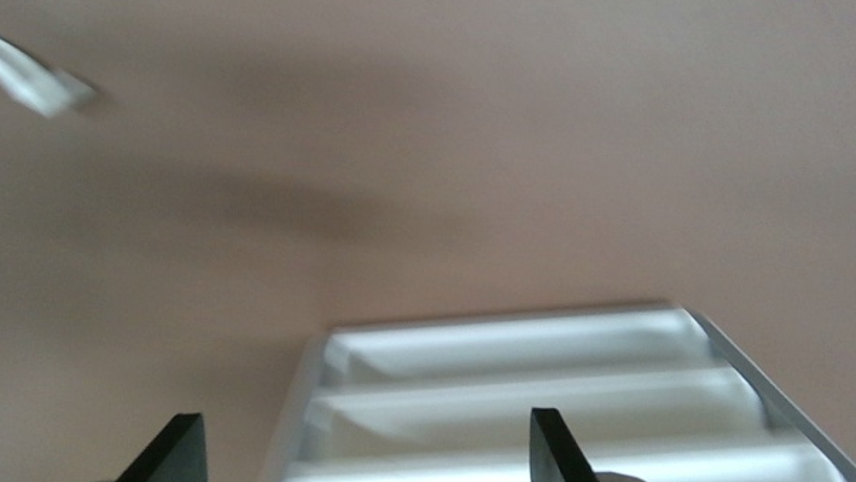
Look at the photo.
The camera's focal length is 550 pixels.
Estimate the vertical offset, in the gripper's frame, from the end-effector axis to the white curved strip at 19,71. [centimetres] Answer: up 13 cm
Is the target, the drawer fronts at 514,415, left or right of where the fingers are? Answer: right
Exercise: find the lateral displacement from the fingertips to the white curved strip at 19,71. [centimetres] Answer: left 23 cm
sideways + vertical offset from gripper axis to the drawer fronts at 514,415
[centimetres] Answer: right 7 cm, then down 7 cm
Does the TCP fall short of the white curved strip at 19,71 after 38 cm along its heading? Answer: no
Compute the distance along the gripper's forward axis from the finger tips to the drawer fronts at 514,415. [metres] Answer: approximately 0.16 m
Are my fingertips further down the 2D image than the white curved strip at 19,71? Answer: yes
